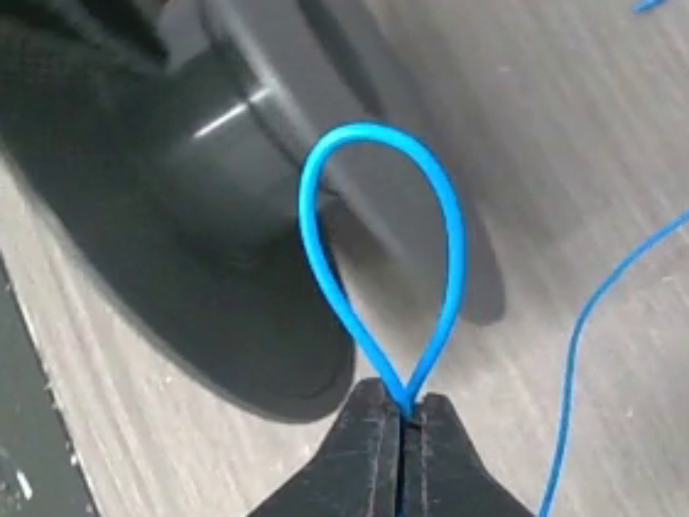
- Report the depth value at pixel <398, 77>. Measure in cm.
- About 37.5 centimetres.
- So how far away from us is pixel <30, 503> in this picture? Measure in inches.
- About 17.8 inches.
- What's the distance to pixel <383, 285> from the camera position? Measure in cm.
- About 39.4 centimetres.
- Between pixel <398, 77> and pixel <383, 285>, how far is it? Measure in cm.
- About 8.4 centimetres.
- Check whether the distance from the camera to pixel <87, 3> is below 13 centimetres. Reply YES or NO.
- NO.
